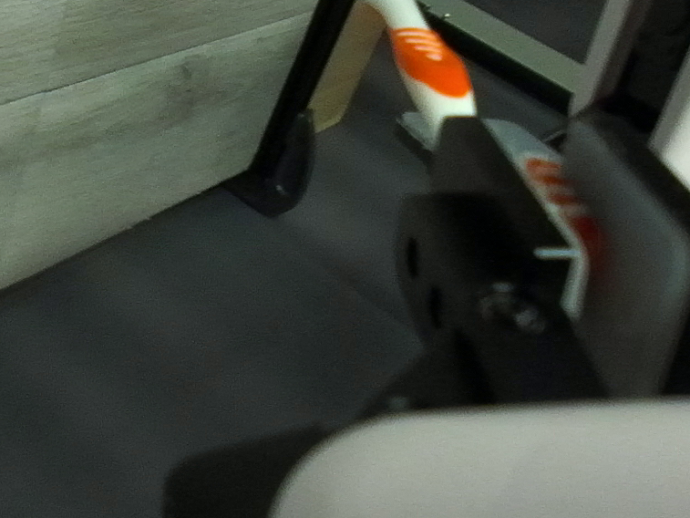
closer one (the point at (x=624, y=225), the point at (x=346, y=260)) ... the point at (x=624, y=225)
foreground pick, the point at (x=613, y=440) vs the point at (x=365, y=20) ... the point at (x=613, y=440)
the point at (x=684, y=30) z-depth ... 287 mm
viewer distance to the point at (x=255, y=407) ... 712 mm
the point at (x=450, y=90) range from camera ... 208 mm
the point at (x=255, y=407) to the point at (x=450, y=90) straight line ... 530 mm
